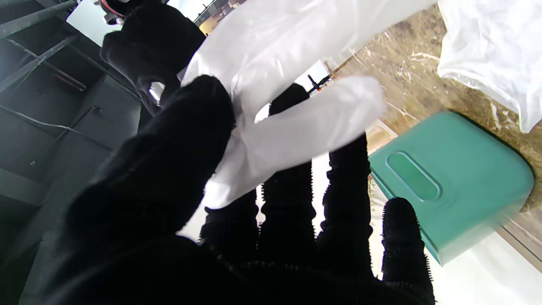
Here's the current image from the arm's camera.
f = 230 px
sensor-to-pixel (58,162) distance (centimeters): 221.9
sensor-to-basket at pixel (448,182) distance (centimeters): 27.6
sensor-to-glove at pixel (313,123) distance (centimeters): 10.1
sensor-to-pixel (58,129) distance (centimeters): 246.0
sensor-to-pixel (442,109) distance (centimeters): 35.2
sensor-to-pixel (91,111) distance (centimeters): 265.8
